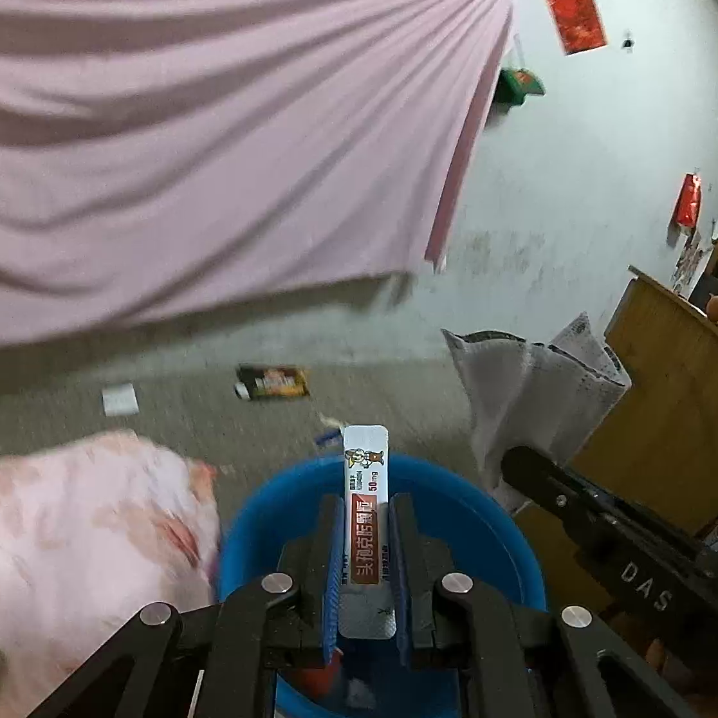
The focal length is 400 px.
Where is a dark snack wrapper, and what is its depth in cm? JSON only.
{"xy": [273, 380], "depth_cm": 118.0}
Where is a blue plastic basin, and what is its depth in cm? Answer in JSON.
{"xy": [257, 545], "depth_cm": 31.0}
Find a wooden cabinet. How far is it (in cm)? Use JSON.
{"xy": [688, 409], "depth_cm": 47.3}
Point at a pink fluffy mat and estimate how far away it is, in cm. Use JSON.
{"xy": [38, 526], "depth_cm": 19.0}
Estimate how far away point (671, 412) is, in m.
0.503
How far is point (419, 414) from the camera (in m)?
1.262
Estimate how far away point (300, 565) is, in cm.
8.8
